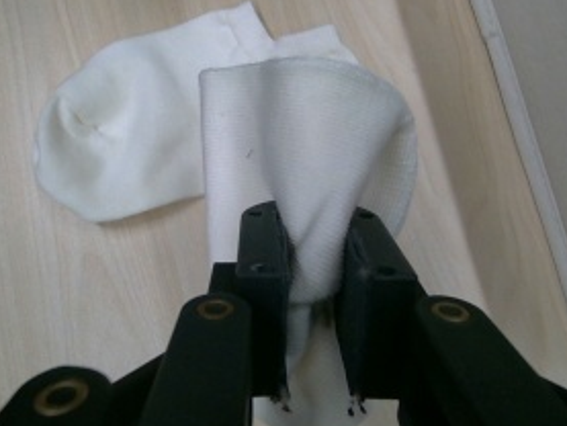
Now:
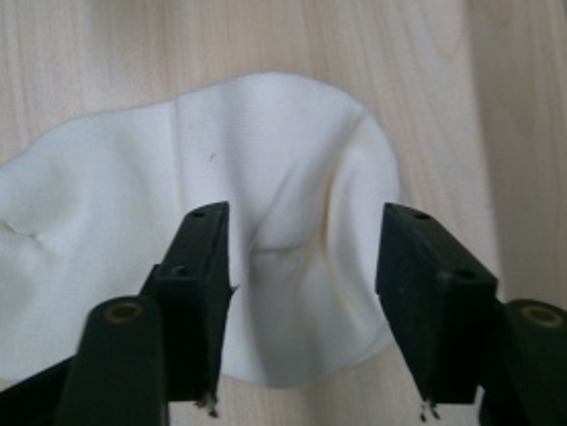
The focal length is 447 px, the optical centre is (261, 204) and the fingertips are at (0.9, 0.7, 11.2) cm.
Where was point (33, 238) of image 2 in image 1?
[96, 129]
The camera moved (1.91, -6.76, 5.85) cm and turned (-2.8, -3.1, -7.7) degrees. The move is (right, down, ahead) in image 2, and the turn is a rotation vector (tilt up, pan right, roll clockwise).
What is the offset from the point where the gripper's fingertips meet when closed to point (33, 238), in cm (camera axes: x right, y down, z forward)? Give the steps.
Same point in image 1: (96, 129)
Lens distortion: small
Corrected for the turn = (96, 129) rotated by (2.8, 3.1, 7.7) degrees = (134, 88)
Disparity in y = 88 - 238 = -150 px
Pixels from centre = 88 - 204 = -116 px
Depth = (focal length * move down - pixels from centre * move ahead) / disparity = (447 * (-6.76) - (-116) * 5.85) / (-150) = (-3021.72 - (-678.6)) / (-150) = -2343.12 / (-150) = 15.6 cm
Right of the camera = (x - centre x) * depth / focal length = (33 - 261) * 15.6 / 447 = -8.0 cm
Down from the camera = (y - centre y) * depth / focal length = (238 - 204) * 15.6 / 447 = 1.2 cm
From the fingertips = (right, down, depth) - fingertips = (-8.0, 1.2, 15.6) - (0.9, 0.7, 11.2) = (-8.9, 0.5, 4.4) cm
Would the fingertips close on that exact spot? no
